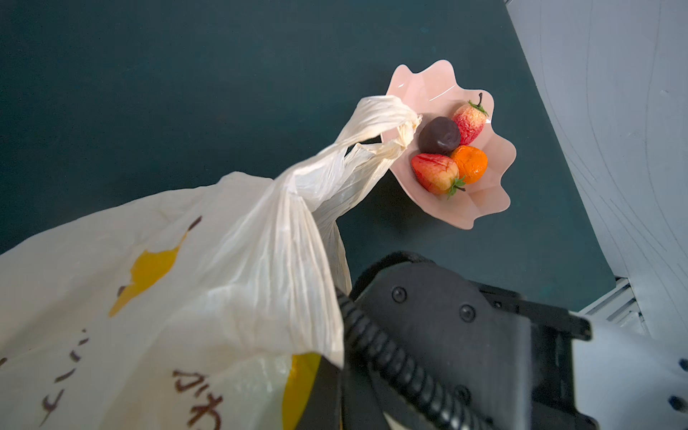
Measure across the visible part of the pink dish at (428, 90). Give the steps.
Physical size ≈ 24.4 cm
Edges: (447, 61), (457, 227)
Apparent size = √((457 − 447)² + (227 − 61)²) = 166 px
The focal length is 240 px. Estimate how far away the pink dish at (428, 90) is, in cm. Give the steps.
Depth = focal length × physical size ÷ apparent size = 240 × 24.4 ÷ 166 = 35.3 cm
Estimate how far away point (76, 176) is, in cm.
24.4
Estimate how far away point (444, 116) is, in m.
0.375
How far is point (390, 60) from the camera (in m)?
0.425
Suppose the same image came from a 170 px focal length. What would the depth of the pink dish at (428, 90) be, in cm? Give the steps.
Depth = focal length × physical size ÷ apparent size = 170 × 24.4 ÷ 166 = 25.0 cm
